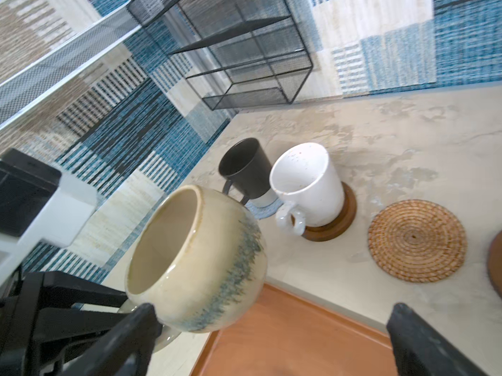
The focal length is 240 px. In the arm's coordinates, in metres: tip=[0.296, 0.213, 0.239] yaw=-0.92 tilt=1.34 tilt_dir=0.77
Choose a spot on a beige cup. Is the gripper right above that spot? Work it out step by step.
Beige cup: at (194, 261)
Spot straight below the gripper: below the image
Offset right in the image ≈ -0.057 m
Offset up in the image ≈ 0.044 m
Image right, in the arm's axes = (cos(yaw), sin(yaw)) = (cos(-0.92), sin(-0.92)) = (0.606, -0.796)
Image up, in the arm's axes = (-sin(yaw), cos(yaw)) = (0.796, 0.606)
Move = offset right · image right + offset up · image up = -0.057 · (0.606, -0.796) + 0.044 · (0.796, 0.606) = (0.000, 0.072) m
Target = tip + move = (0.296, 0.213) + (0.000, 0.072) = (0.296, 0.285) m
Length of the move = √(0.000² + 0.072²) = 0.072 m
Lined up (within 0.02 m)? 0.072 ≥ 0.02, so no
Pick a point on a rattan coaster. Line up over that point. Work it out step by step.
Rattan coaster: at (417, 240)
Spot straight below the gripper: below the image
Offset right in the image ≈ 0.091 m
Offset up in the image ≈ 0.138 m
Image right, in the arm's axes = (cos(yaw), sin(yaw)) = (cos(-0.92), sin(-0.92)) = (0.606, -0.796)
Image up, in the arm's axes = (-sin(yaw), cos(yaw)) = (0.796, 0.606)
Move = offset right · image right + offset up · image up = 0.091 · (0.606, -0.796) + 0.138 · (0.796, 0.606) = (0.165, 0.011) m
Target = tip + move = (0.296, 0.213) + (0.165, 0.011) = (0.461, 0.224) m
Length of the move = √(0.165² + 0.011²) = 0.165 m
Lined up to begin with (within 0.02 m)? 0.165 ≥ 0.02, so no
